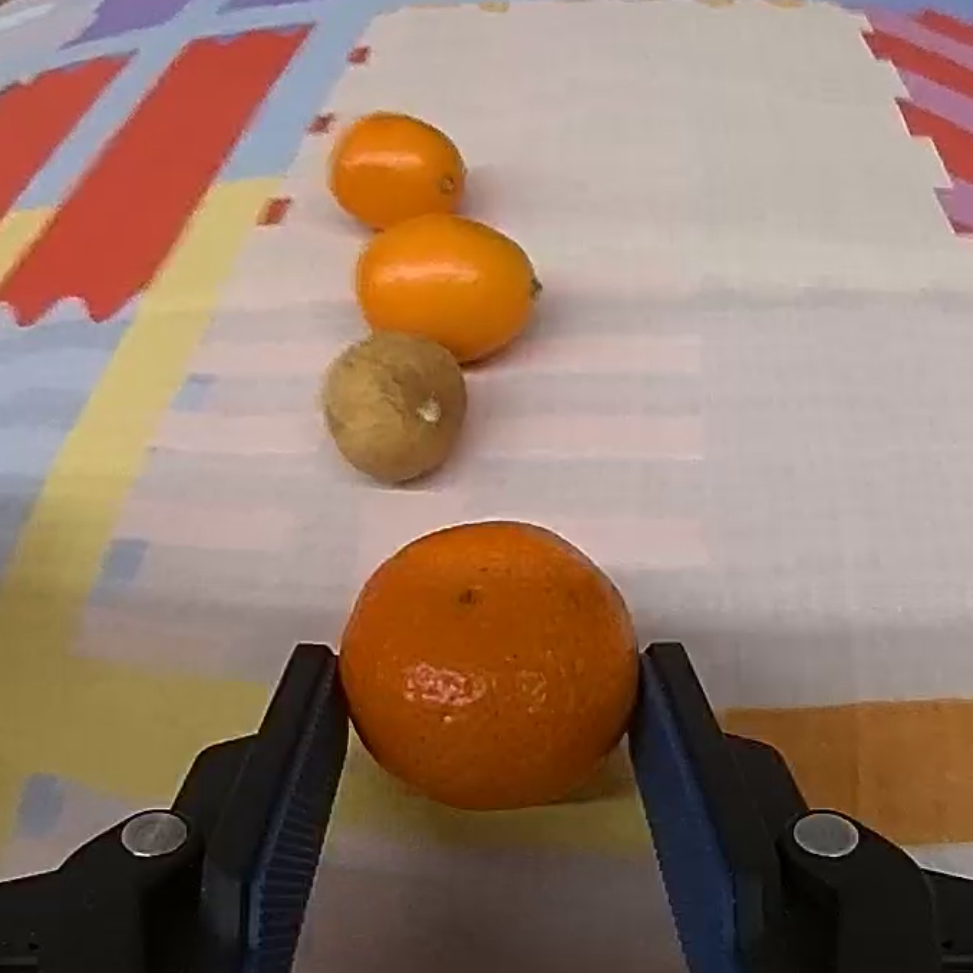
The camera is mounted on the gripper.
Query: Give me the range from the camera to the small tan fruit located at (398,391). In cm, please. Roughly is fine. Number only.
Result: 16
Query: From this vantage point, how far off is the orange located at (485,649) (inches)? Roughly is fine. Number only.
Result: 4
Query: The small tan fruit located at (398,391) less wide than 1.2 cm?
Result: Nope
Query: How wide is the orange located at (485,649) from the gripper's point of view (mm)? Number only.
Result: 38
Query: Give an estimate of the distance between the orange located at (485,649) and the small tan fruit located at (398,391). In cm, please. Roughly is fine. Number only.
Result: 7
